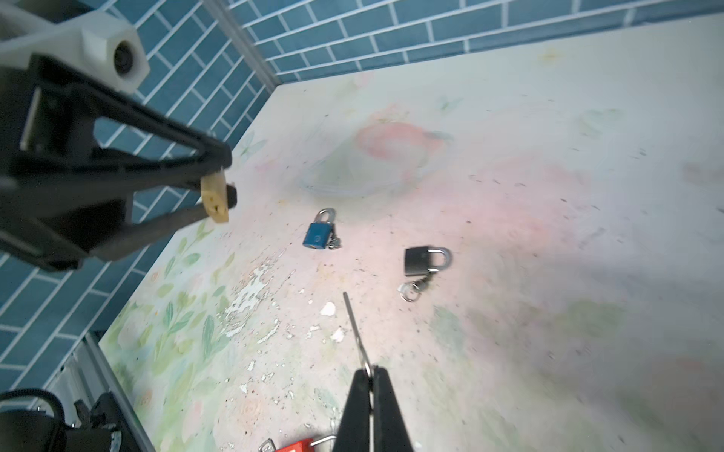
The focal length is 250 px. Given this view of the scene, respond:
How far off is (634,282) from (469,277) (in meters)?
0.130

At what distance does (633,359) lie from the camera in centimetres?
19.4

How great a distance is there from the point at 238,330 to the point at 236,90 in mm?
625

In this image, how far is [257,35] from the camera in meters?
0.659

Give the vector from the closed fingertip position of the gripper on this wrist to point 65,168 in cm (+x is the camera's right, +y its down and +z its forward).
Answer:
(-11.9, -7.6, 0.6)

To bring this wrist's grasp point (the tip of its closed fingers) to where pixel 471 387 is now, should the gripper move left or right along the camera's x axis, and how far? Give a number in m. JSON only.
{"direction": "right", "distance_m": 0.093}

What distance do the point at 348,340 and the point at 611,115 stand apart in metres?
0.383

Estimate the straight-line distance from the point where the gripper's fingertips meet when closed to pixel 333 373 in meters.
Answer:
0.216

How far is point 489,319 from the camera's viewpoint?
0.809ft

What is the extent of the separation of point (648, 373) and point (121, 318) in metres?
0.791

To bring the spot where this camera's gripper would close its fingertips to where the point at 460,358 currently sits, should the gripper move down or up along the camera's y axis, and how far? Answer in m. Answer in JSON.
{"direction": "down", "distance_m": 0.058}

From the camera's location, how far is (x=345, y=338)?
29.8 cm

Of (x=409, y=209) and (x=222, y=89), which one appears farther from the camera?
(x=222, y=89)

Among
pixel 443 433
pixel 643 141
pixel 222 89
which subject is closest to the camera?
pixel 443 433

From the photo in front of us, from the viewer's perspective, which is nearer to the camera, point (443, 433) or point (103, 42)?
point (103, 42)

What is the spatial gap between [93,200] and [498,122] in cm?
40.2

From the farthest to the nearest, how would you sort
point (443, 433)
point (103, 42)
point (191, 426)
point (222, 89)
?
point (222, 89) > point (191, 426) > point (443, 433) > point (103, 42)

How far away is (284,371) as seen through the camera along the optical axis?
1.024 feet

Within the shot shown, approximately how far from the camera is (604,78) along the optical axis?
0.312m

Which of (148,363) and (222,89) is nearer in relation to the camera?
(148,363)

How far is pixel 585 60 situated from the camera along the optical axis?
33.5cm

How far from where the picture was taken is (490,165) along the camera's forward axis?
0.323 meters

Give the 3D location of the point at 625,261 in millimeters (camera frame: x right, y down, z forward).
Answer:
(226, 20, 223)

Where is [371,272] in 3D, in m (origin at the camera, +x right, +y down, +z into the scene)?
(0.005, 0.043, 0.323)

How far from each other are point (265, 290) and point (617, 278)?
1.346ft

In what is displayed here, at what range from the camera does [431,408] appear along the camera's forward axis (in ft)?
0.767

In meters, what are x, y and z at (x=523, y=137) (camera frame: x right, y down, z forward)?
(0.196, -0.117, 0.321)
